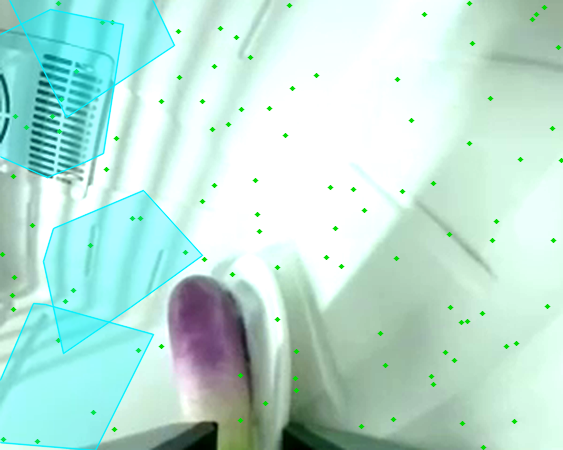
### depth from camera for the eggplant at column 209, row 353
Estimated at 13.3 cm.

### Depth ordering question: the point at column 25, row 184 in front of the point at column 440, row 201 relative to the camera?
no

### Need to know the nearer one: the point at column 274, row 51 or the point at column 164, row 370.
The point at column 274, row 51 is the nearer one.

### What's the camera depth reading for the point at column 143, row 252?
It's roughly 22.2 cm from the lens.

